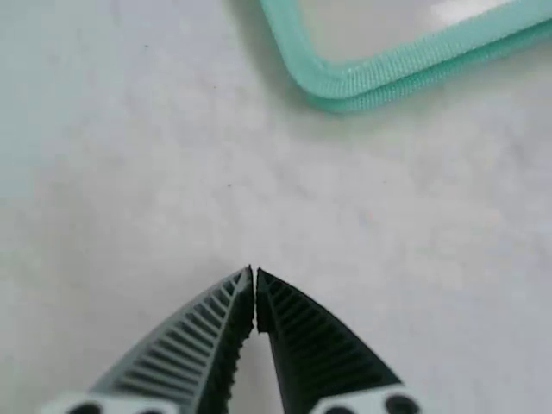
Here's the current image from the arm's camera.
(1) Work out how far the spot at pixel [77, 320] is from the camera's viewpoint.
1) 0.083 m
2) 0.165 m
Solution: 2)
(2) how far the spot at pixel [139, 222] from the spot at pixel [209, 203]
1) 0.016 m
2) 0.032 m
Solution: 2)
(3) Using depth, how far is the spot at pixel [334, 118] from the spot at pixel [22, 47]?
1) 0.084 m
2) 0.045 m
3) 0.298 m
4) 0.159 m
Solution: 4)
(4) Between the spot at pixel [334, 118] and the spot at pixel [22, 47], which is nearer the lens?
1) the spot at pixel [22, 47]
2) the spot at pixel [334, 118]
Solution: 2)
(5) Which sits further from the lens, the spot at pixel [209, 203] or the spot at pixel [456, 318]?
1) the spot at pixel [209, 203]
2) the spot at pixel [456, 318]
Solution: 1)
